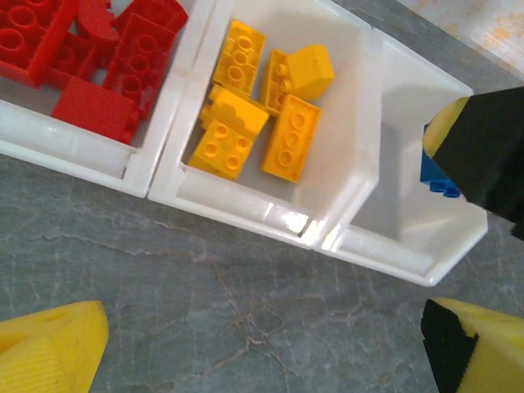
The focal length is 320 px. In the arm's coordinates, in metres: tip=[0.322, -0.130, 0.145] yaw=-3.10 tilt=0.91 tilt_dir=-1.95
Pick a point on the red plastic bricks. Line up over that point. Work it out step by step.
Red plastic bricks: at (90, 57)
Going straight down, the gripper lands at: (168, 316)
Gap right in the image ≈ -0.070 m
Gap up in the image ≈ 0.159 m
Image right, in the arm's axes = (cos(yaw), sin(yaw)) = (cos(-3.10), sin(-3.10)) = (-0.999, -0.042)
Image up, in the arm's axes = (-sin(yaw), cos(yaw)) = (0.042, -0.999)
Move = gap right · image right + gap up · image up = -0.070 · (-0.999, -0.042) + 0.159 · (0.042, -0.999) = (0.077, -0.156) m
Goal = tip + move = (0.322, -0.130) + (0.077, -0.156) = (0.399, -0.286) m
Length of the move = √(0.077² + (-0.156)²) = 0.174 m
Lined up before moving (within 0.02 m)? 0.174 ≥ 0.02, so no
